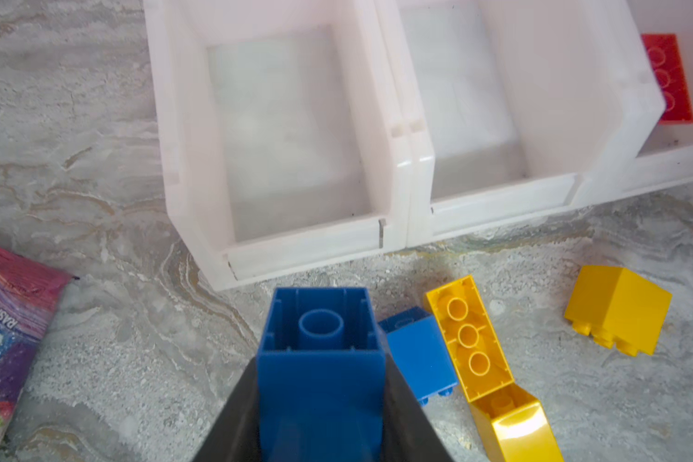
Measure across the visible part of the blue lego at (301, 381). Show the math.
Actual span ≈ 3.2 cm
Edges: (257, 381), (384, 381)
Span in the image = 384 - 257 = 127 px
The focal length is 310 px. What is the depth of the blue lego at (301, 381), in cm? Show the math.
Distance from the camera = focal length · actual span / span in the image = 310 · 3.2 / 127 = 7.8 cm
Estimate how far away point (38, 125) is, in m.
0.23
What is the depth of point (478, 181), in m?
0.23
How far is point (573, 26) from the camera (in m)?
0.17
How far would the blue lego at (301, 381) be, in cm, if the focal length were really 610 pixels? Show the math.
Distance from the camera = focal length · actual span / span in the image = 610 · 3.2 / 127 = 15.4 cm
